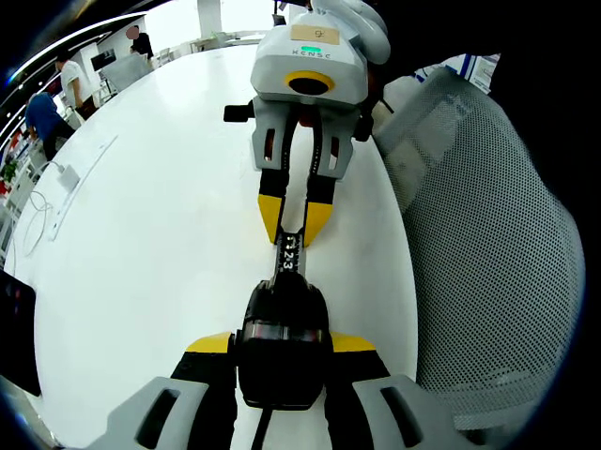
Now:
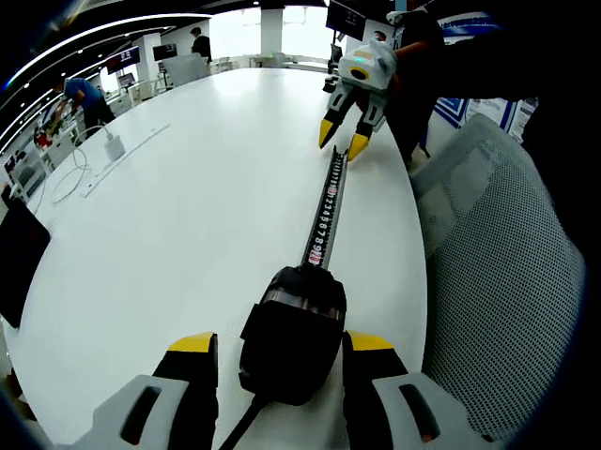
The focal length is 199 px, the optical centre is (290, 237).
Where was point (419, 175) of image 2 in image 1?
[384, 132]
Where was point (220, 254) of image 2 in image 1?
[196, 264]
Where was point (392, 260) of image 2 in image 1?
[371, 228]
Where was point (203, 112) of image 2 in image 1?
[148, 113]
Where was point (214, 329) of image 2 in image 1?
hidden
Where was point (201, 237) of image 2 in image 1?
[173, 251]
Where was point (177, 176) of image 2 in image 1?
[134, 191]
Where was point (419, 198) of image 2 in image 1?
[387, 155]
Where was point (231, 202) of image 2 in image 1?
[194, 205]
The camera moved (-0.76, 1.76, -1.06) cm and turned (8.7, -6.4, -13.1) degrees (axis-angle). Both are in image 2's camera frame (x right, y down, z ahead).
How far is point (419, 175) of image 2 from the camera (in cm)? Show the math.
Same point in image 1: (384, 132)
Lens distortion: too large to triangulate
Depth ≈ 30.9 cm
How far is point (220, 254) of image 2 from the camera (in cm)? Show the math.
Same point in image 1: (196, 264)
Lens distortion: too large to triangulate
Depth ≈ 19.7 cm
